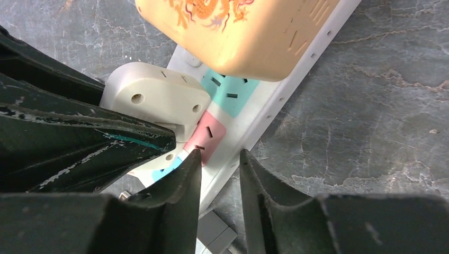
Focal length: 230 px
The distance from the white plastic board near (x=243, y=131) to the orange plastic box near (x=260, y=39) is 2.8 in.
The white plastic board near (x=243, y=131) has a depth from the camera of 5.3 in.
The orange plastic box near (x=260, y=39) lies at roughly 2.8 in from the camera.
